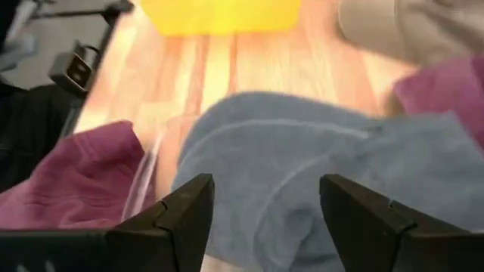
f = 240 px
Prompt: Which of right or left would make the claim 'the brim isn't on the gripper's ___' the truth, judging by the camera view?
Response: left

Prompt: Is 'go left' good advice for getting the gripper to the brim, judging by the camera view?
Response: no

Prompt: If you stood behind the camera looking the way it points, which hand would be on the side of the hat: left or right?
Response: right

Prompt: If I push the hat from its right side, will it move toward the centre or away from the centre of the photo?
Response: toward the centre

